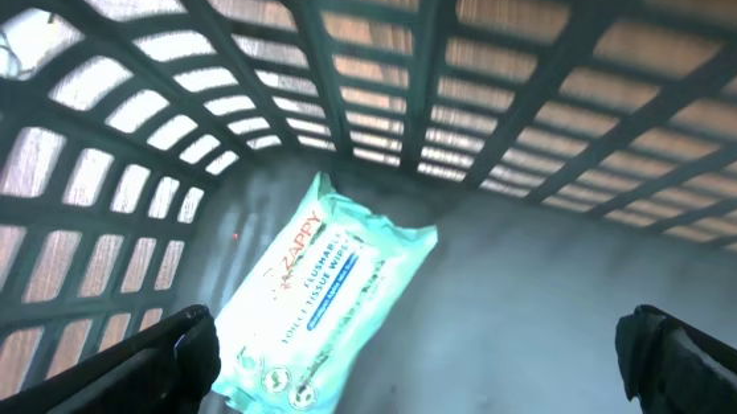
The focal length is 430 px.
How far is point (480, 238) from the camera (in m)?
0.253
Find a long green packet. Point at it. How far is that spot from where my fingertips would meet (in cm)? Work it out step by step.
Where the fingertips would meet: pixel (420, 328), depth: about 9.5 cm
Long green packet: pixel (304, 314), depth: about 21.4 cm
Ahead = object depth - fingertip depth = 21.4 - 9.5 = 11.9 cm
Right of the fingertips: about -5.9 cm
Down from the fingertips: about 3.5 cm
Total distance = sqrt(ahead^2 + right^2 + down^2) = sqrt(11.9^2 + (-5.9)^2 + 3.5^2) = 13.7 cm
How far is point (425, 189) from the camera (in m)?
0.254
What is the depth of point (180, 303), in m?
0.229
